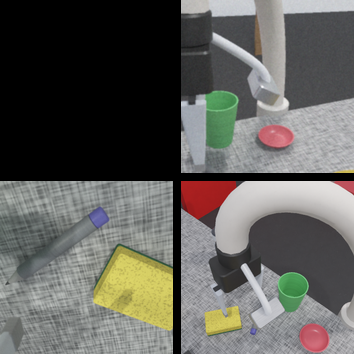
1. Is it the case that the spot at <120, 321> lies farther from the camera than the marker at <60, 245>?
Yes.
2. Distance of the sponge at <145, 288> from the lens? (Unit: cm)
20.4 cm, roughly.
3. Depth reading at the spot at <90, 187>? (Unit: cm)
18.9 cm, roughly.
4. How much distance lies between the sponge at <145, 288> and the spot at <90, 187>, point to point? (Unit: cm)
About 11.2 cm apart.
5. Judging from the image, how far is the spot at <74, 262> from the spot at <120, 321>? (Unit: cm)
Best guess: 10.3 cm.
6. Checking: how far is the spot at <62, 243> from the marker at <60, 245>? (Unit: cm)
~0.2 cm
